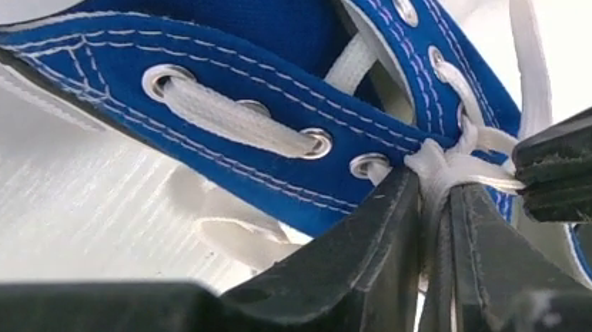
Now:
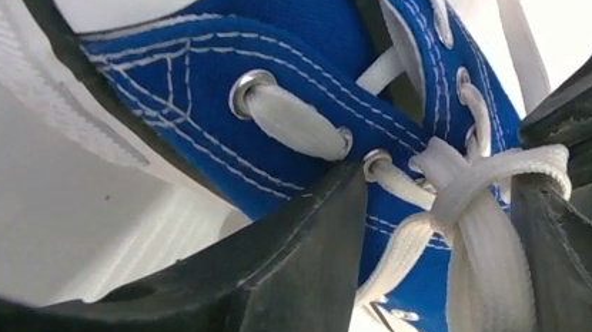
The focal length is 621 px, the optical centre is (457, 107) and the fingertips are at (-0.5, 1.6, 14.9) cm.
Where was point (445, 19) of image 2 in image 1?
out of view
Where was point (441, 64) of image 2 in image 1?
[407, 41]
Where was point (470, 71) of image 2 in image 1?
[441, 51]
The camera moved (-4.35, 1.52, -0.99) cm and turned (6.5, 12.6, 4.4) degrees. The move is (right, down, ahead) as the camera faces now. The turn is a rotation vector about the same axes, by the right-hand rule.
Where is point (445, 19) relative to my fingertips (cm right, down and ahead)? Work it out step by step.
Match in image 1: out of view, so can't triangulate
Depth by eye ≈ 14.8 cm
Right of the camera = (x − centre x) × depth / focal length = (445 − 457) × 14.8 / 621 = -0.3 cm
Down from the camera = (y − centre y) × depth / focal length = (19 − 107) × 14.8 / 621 = -2.1 cm
Offset = (right, down, depth) − fingertips = (-0.3, -2.1, 14.8) − (-0.5, 1.6, 14.9) = (0.2, -3.7, -0.1) cm
If I closed now, would that point be between the fingertips? no
